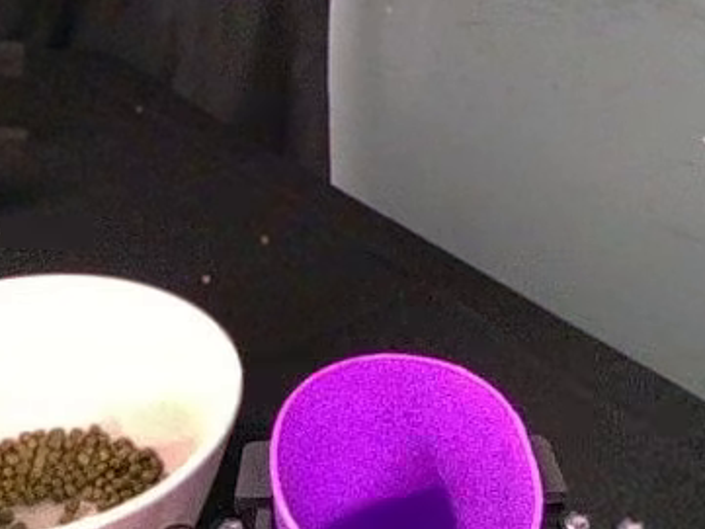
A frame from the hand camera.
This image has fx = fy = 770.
Point x=622, y=243 lies at a distance from the black table located at x=305, y=264 of about 40.0 cm.
Seen from the camera, the purple cup located at x=401, y=498 lies at a depth of 17.0 cm.
The camera depth at the black table located at x=305, y=264 is 48.1 cm.
Between point x=8, y=430 and point x=416, y=504, the greater distance from the camera belongs to point x=8, y=430.
Going straight from the purple cup located at x=401, y=498 to point x=614, y=125 covers 62.7 cm.
For point x=457, y=120 versus point x=614, y=125, closer to the camera is point x=614, y=125.
The distance from the camera to point x=622, y=243 is 75.4 cm.
The distance of point x=416, y=504 from point x=528, y=24 is about 67.8 cm.
